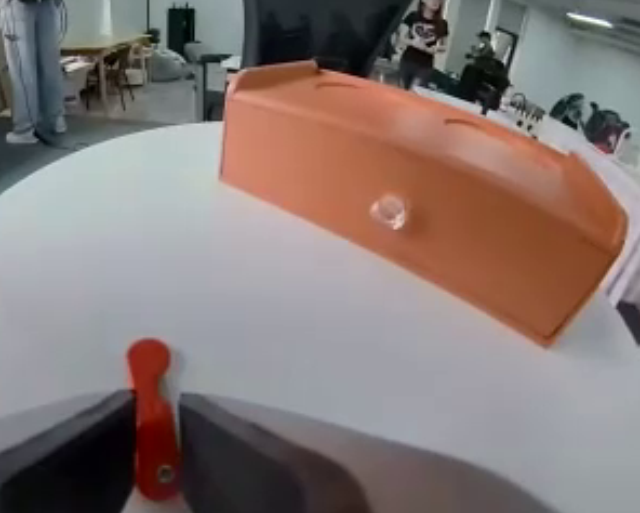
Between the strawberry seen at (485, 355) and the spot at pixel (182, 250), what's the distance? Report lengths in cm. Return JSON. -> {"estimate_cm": null}
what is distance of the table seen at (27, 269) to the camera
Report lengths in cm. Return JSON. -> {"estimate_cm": 11.9}
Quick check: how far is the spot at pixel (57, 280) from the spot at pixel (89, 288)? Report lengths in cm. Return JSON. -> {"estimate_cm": 1.9}
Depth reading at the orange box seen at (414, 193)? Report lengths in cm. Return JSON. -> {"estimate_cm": 17.9}
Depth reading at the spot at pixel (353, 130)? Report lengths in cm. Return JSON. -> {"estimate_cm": 17.6}
